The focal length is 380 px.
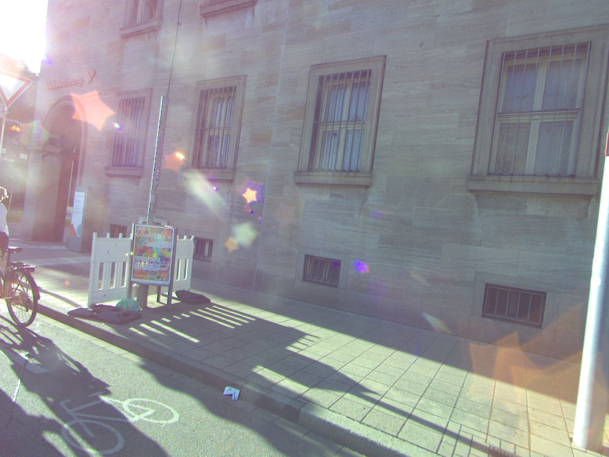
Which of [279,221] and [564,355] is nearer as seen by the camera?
[564,355]

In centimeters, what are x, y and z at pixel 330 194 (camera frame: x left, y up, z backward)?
(-51, 65, -762)

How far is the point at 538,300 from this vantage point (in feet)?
19.5

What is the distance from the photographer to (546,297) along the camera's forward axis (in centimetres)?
584

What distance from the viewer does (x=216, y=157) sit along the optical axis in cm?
925

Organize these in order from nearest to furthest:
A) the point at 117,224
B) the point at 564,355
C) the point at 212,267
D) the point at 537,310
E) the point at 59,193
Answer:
the point at 564,355 → the point at 537,310 → the point at 212,267 → the point at 117,224 → the point at 59,193

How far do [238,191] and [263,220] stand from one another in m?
1.02

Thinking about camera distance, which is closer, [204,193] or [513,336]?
[513,336]

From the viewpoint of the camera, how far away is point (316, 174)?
765 cm

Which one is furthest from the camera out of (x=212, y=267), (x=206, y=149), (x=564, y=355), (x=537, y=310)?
(x=206, y=149)

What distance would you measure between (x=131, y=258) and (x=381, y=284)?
431 cm

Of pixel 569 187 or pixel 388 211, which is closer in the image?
pixel 569 187

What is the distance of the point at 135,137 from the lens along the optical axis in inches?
431

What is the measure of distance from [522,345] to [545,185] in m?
2.35

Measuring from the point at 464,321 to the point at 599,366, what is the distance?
5.77ft

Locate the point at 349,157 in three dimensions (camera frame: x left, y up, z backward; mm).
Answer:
(-924, 1404, -7834)

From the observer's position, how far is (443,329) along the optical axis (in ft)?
20.9

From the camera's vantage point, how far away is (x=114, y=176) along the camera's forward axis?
433 inches

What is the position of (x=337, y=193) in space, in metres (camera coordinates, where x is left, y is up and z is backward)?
(-0.65, 0.67, -7.52)

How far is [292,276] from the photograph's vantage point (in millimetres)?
7877

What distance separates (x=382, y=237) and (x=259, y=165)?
3.25 metres

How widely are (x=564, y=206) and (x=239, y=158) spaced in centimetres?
631

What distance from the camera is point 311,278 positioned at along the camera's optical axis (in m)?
7.93
